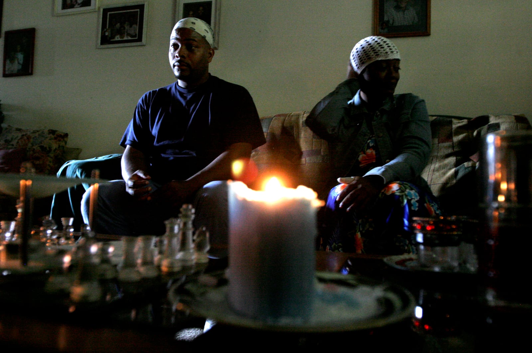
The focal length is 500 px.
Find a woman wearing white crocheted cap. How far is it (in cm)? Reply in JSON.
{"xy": [374, 155], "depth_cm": 202.6}
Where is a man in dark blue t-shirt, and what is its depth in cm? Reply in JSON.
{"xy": [181, 146], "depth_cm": 200.5}
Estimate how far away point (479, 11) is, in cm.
251.8
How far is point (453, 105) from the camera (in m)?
2.537
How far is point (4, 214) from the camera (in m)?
2.452
